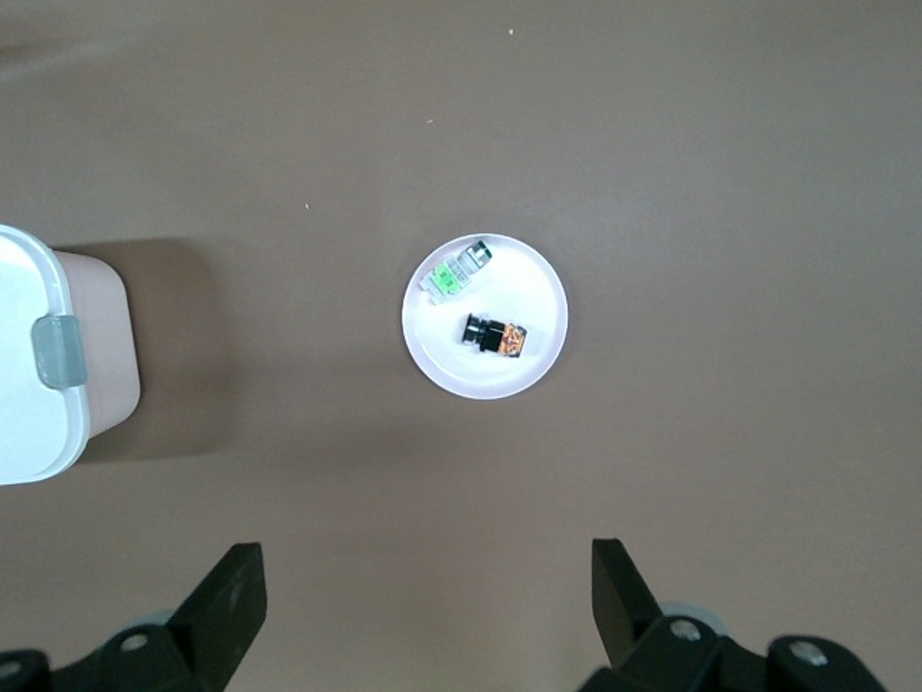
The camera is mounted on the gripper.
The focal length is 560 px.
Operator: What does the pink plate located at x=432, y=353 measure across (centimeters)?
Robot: About 18.6 centimeters
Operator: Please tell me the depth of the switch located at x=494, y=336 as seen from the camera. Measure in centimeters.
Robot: About 61.7 centimeters
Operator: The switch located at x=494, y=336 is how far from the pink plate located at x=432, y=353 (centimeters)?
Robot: About 7.7 centimeters
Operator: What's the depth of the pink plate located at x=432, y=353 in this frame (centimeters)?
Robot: About 64.3 centimeters
